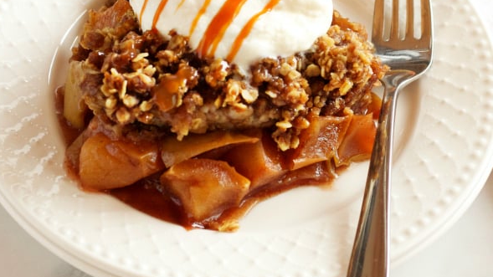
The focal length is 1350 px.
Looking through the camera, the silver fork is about 51.3 cm away.
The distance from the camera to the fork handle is 50.0 cm.
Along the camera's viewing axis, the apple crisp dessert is 52.0 cm out.
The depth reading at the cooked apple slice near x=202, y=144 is 52.5 cm.
